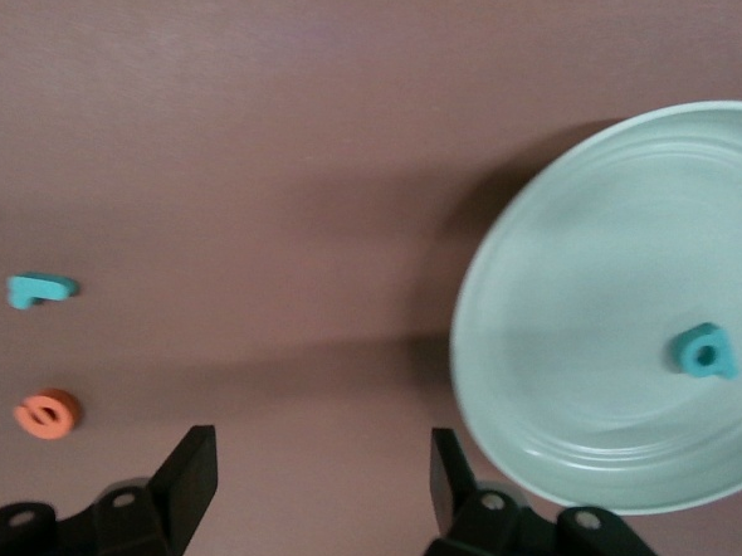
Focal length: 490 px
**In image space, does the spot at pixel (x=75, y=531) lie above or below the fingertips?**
In the photo, the spot at pixel (x=75, y=531) is below the fingertips.

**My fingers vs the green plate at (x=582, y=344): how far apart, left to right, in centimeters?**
From here, 12.3 cm to the right.

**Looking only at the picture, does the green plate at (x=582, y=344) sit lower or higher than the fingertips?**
In the picture, the green plate at (x=582, y=344) appears higher than the fingertips.

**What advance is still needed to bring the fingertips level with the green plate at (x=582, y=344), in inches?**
About 3.1 in along the axis.

